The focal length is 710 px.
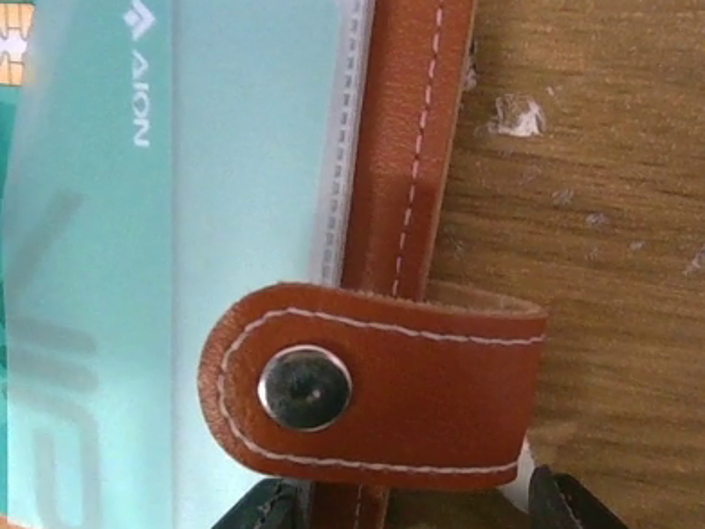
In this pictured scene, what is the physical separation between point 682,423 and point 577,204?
1.21 inches

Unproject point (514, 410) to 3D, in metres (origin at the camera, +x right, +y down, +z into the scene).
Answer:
(0.017, 0.015, 0.071)

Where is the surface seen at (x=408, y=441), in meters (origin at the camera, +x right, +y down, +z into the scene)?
(0.006, 0.018, 0.071)

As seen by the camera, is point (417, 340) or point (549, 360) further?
point (549, 360)

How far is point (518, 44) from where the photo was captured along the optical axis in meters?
0.09

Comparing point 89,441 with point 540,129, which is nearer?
point 540,129

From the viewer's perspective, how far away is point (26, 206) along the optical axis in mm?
105

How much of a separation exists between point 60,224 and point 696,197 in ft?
0.28

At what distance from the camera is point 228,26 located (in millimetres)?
87

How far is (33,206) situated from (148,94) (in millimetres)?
27

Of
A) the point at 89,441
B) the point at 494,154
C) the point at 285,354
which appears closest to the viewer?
the point at 285,354

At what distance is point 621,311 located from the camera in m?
0.09

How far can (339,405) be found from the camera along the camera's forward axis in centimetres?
7.0

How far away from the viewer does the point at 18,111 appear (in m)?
0.10

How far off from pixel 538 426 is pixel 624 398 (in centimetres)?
1.2

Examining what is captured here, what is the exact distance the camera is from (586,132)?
0.278 feet

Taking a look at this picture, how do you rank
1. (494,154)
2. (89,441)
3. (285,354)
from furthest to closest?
(89,441) > (494,154) > (285,354)

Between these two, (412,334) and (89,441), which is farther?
(89,441)

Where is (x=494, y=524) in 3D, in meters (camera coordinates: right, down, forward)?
(0.020, 0.037, 0.098)

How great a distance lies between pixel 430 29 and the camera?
8.1cm

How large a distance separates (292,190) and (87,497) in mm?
62

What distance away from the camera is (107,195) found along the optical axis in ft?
0.32

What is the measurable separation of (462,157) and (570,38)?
0.02 meters
